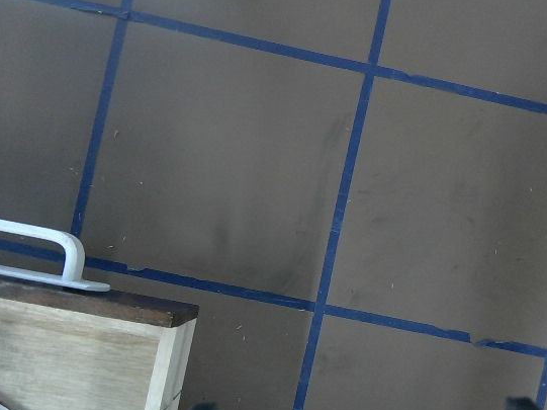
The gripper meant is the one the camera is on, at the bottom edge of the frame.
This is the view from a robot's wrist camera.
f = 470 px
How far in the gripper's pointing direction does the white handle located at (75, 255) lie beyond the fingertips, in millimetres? 145 mm in the pointing direction.
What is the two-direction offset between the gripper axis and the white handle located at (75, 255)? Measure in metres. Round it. Move 0.17 m left and 0.03 m up.
